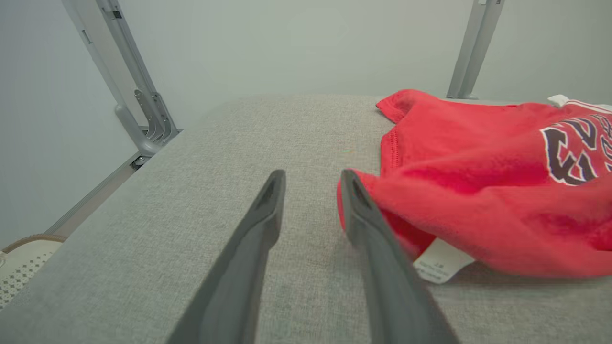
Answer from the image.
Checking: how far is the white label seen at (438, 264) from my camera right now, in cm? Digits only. 14.1
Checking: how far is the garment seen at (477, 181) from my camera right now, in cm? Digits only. 16.5
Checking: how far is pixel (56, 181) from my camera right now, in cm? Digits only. 57.2
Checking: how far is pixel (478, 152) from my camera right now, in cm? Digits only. 17.7
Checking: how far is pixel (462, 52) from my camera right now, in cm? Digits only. 58.6
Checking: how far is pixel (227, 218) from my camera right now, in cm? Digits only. 20.5
